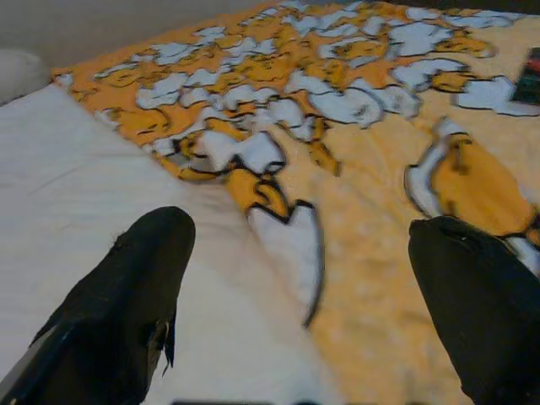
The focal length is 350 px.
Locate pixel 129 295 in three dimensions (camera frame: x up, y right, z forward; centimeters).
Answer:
(-1.6, -2.6, 6.3)

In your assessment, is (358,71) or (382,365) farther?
(358,71)

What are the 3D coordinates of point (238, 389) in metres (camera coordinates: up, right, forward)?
(-0.142, -0.027, 0.266)

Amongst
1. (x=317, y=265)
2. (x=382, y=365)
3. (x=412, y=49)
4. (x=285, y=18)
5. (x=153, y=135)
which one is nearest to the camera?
(x=382, y=365)

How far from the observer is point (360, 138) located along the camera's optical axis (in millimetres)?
471

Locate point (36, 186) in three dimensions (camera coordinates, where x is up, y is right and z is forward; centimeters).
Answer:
(3.1, -37.6, 54.2)

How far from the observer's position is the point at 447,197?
0.364m

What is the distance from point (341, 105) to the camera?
549 millimetres

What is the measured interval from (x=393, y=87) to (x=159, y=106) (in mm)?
440

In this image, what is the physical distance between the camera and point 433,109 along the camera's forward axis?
1.653 ft

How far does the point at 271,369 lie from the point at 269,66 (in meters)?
0.653

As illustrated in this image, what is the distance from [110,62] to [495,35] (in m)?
0.963

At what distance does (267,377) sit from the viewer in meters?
0.269

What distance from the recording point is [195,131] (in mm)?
562

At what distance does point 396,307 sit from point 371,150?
229mm

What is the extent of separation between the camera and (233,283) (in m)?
0.338

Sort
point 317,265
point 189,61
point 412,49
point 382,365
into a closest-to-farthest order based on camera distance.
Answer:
point 382,365, point 317,265, point 412,49, point 189,61

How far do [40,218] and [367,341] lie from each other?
0.456 meters

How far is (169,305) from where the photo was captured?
0.084 meters

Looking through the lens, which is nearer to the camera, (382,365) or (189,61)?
(382,365)

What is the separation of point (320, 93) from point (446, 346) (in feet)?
1.829

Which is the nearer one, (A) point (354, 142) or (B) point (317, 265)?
(B) point (317, 265)

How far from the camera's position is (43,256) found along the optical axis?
41.6cm
